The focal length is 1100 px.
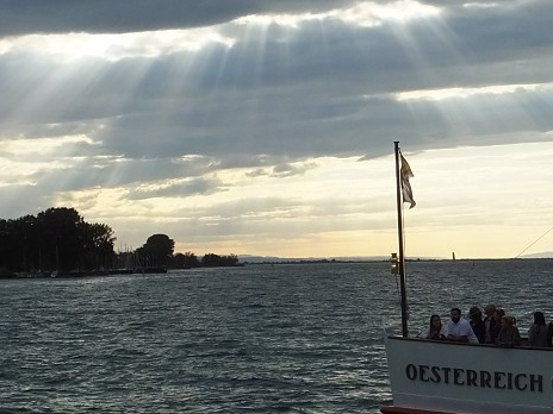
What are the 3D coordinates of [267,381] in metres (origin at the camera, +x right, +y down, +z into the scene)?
(-0.32, 6.49, 40.79)

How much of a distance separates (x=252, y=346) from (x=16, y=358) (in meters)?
12.0

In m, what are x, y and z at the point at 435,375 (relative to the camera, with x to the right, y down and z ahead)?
(2.65, 2.81, 18.23)

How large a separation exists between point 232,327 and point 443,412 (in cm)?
5779

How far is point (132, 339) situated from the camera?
67.8 meters

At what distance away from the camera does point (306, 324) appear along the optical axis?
248ft

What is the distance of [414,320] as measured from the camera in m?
66.2

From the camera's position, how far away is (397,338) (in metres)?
18.6

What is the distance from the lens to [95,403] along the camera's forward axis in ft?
122

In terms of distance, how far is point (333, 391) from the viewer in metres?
36.6

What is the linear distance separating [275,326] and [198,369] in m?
27.7

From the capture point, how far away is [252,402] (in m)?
35.2

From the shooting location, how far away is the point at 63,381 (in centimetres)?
4439

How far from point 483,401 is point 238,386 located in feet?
75.3

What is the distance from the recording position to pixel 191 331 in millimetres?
73426

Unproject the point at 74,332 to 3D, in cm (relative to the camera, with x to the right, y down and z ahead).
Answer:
(-1397, 872, 7649)

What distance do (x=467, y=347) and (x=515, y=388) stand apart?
1009 millimetres
